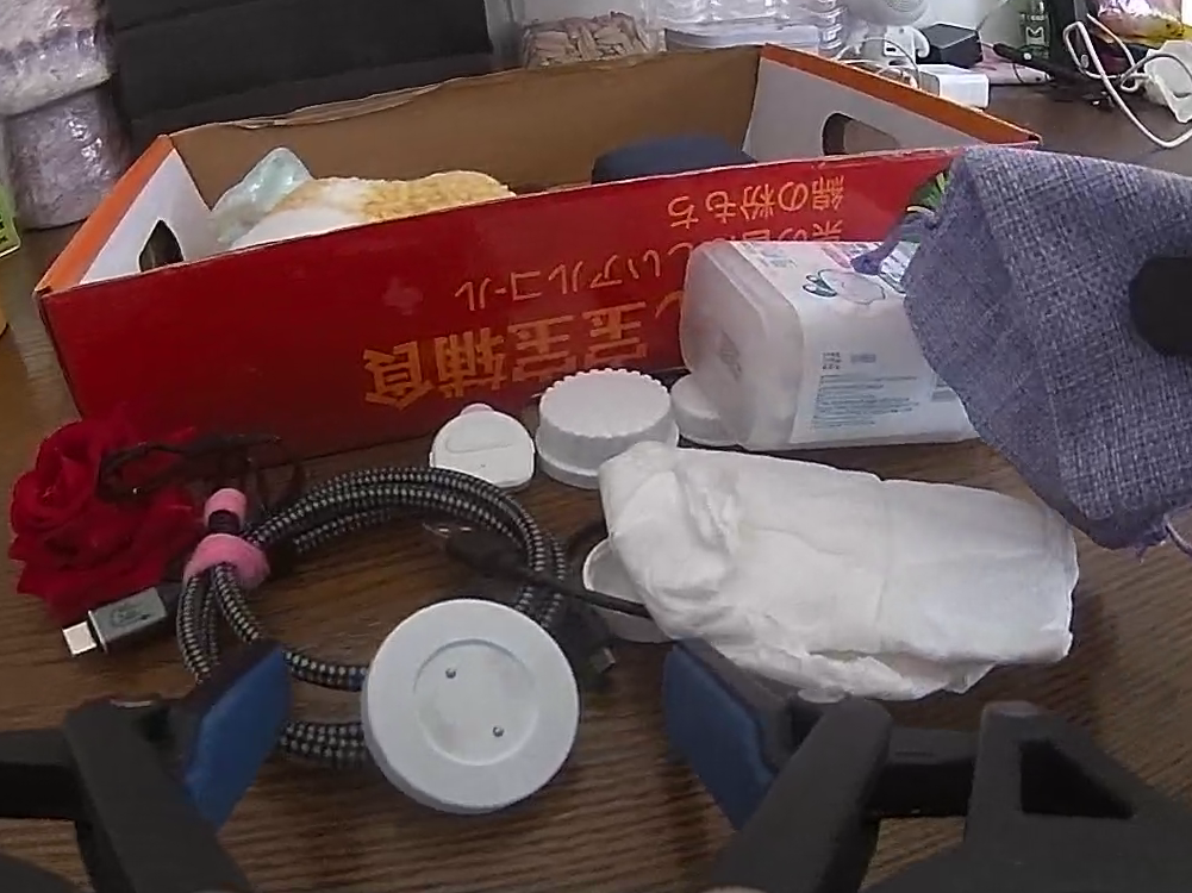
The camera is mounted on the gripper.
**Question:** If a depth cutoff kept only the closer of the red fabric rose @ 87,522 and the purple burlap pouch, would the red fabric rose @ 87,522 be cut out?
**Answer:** Yes

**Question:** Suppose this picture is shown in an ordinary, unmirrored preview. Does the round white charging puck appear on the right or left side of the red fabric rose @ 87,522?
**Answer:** Right

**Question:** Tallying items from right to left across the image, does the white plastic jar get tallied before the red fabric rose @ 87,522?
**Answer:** Yes

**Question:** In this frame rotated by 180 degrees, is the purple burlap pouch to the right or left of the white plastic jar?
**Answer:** Left

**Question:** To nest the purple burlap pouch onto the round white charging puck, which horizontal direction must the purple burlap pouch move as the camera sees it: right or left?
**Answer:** Left

